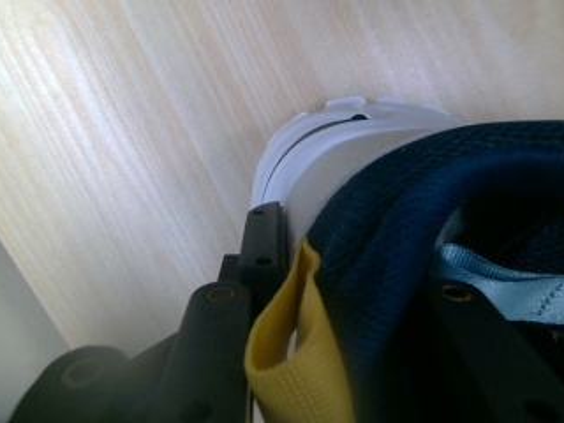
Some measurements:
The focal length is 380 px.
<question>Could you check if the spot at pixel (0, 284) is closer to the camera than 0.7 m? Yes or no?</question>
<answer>Yes</answer>
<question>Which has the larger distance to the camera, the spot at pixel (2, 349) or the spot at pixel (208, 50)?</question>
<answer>The spot at pixel (2, 349)</answer>
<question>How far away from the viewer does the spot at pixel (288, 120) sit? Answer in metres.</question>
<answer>Roughly 0.156 m</answer>
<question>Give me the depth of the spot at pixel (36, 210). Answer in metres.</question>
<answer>Roughly 0.175 m</answer>
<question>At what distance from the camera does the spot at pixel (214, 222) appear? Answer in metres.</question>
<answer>Roughly 0.170 m</answer>
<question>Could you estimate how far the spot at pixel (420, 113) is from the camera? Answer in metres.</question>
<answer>Roughly 0.146 m</answer>
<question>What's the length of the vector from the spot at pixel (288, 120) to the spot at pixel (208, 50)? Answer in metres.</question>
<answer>Roughly 0.042 m</answer>
